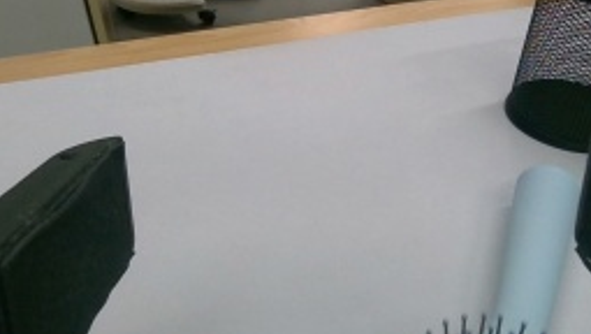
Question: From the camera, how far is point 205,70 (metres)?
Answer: 0.395 metres

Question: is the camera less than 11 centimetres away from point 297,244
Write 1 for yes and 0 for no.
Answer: 0

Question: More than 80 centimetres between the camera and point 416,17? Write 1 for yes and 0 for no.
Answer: 0

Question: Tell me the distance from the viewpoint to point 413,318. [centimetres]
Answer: 22.0 centimetres

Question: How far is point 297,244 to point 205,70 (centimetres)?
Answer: 19.6 centimetres

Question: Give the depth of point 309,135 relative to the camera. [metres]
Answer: 0.326 metres

